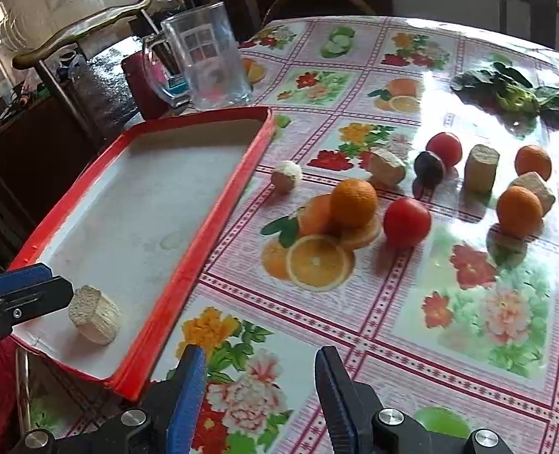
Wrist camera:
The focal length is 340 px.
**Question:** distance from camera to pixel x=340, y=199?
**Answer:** Maybe 22cm.

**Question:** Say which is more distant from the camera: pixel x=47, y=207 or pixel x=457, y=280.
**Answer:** Pixel x=47, y=207, it's more distant.

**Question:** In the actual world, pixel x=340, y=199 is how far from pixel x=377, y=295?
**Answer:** Roughly 7cm.

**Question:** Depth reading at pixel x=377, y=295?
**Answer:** 19cm.

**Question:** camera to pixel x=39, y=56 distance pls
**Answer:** Roughly 55cm.

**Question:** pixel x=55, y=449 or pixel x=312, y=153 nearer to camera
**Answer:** Pixel x=55, y=449, it seems.

